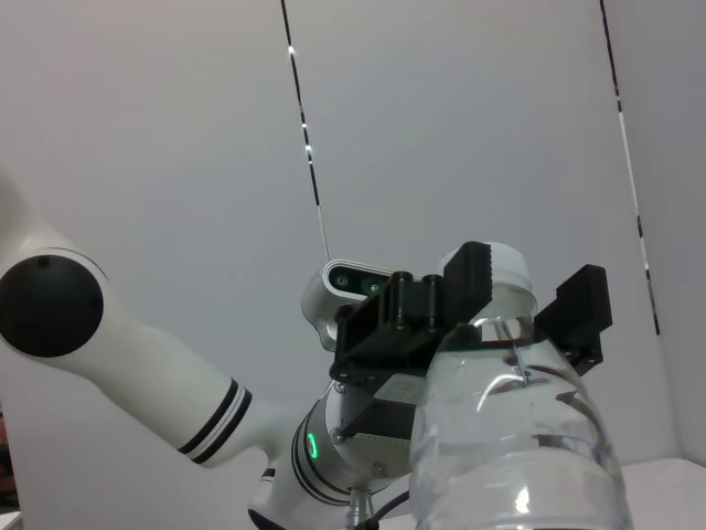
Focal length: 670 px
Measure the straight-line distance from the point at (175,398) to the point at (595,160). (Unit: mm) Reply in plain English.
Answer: The direct distance between the point at (175,398) and the point at (595,160) works out to 646 millimetres.
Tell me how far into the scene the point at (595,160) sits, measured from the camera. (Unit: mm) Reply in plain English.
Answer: The distance from the camera to the point at (595,160) comes out to 862 millimetres.
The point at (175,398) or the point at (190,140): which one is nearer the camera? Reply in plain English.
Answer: Measured from the camera, the closer of the point at (175,398) and the point at (190,140) is the point at (175,398).
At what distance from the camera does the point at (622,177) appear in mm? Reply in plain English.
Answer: The point at (622,177) appears at a camera distance of 866 millimetres.
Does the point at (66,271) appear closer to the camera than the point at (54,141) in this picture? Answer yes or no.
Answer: Yes
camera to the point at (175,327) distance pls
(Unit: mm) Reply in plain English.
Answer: The picture puts the point at (175,327) at a depth of 789 millimetres.
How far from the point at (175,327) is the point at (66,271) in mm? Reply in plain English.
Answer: Measured point to point, the point at (66,271) and the point at (175,327) are 416 millimetres apart.
